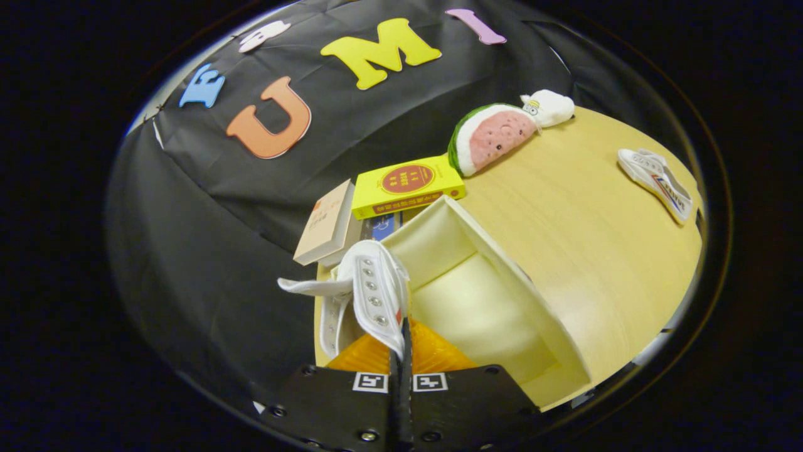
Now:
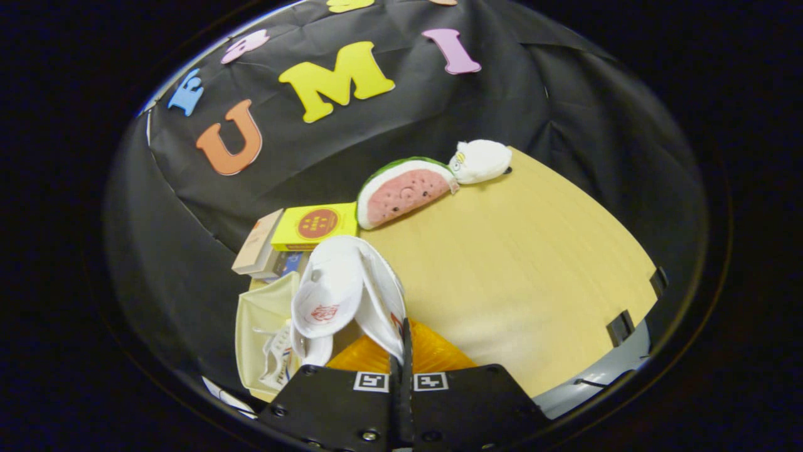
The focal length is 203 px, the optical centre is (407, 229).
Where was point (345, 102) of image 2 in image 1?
[398, 68]
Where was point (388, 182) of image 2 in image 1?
[485, 121]
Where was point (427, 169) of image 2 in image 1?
[514, 111]
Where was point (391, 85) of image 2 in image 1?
[438, 53]
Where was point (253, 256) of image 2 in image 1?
[326, 232]
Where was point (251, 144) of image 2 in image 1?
[298, 119]
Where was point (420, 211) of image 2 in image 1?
[517, 151]
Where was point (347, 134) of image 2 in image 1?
[409, 96]
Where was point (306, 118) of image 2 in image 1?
[360, 85]
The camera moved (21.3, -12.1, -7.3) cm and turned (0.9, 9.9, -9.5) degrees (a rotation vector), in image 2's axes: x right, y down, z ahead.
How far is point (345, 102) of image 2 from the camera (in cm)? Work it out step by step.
Same point in image 1: (398, 68)
Lens distortion: too large to triangulate
Estimated depth ≈ 54.7 cm
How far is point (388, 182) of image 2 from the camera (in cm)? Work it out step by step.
Same point in image 1: (485, 121)
Lens distortion: too large to triangulate
Estimated depth ≈ 50.5 cm
